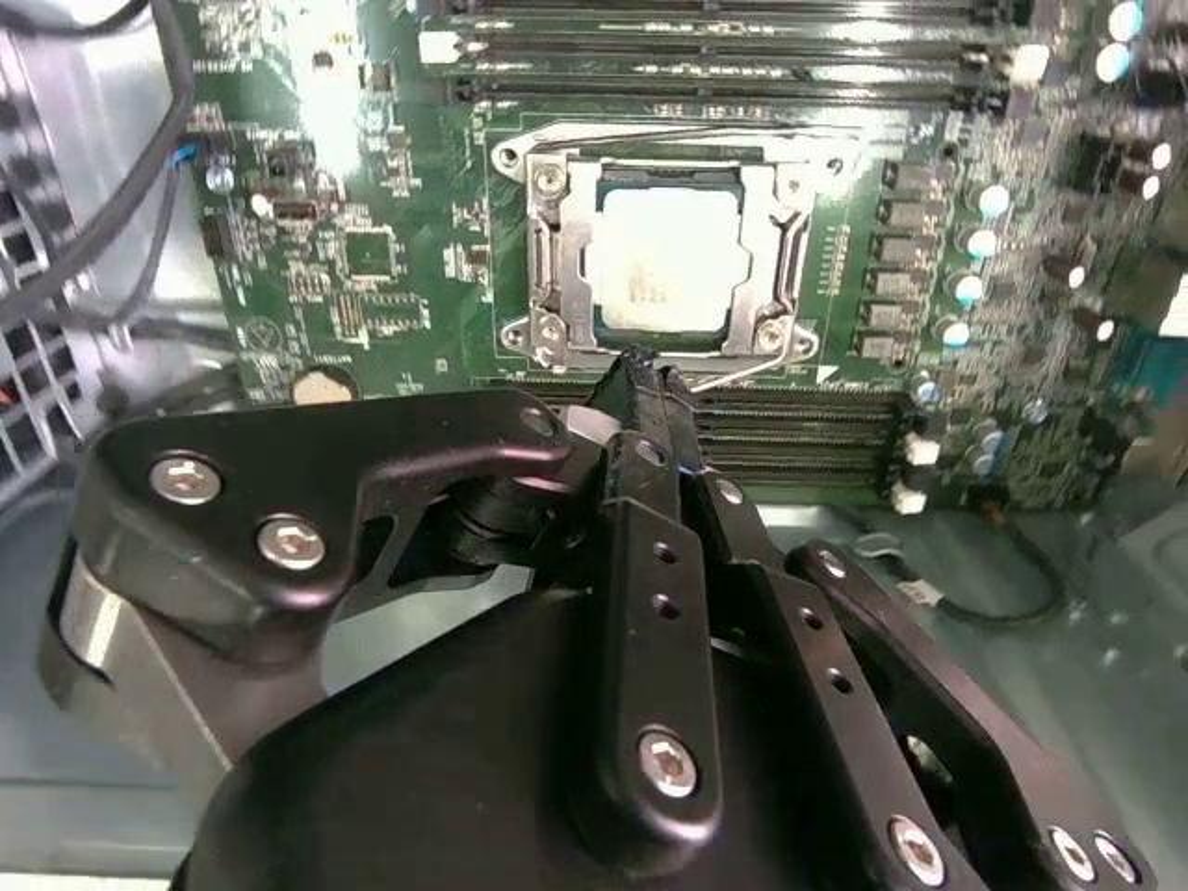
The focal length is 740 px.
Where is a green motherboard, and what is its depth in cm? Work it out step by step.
Pixel: (867, 212)
Edge pixels: (210, 256), (1175, 256)
Apparent size = 1175 − 210 = 965 px
Actual size ≈ 28.5 cm
Depth = focal length × actual size / apparent size = 740 × 28.5 / 965 = 21.9 cm
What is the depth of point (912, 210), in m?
0.211
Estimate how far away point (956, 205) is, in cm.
21.5
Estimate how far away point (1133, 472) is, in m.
0.231
